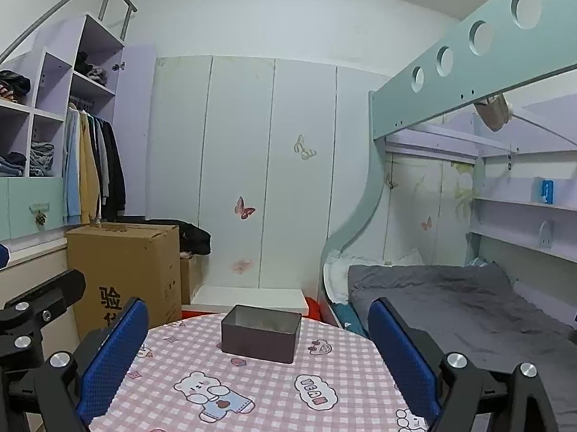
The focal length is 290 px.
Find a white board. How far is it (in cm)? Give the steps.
Position in the image: (298, 185)
Opposite edges: (267, 176), (331, 180)
Apparent span = √((331 - 267)² + (180 - 176)²) = 64 px
True span ≈ 38.7 cm
Depth = focal length · true span / apparent span = 290 · 38.7 / 64 = 175.4 cm
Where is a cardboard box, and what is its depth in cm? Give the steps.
Position in the image: (191, 268)
Opposite edges: (192, 255), (192, 299)
Apparent span = 299 - 255 = 44 px
True span ≈ 24.2 cm
Depth = focal length · true span / apparent span = 290 · 24.2 / 44 = 159.5 cm
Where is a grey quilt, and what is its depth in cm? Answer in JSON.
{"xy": [470, 310], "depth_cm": 102.2}
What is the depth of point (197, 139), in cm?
170.1
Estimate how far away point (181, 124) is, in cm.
169.1
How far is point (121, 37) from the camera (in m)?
1.52
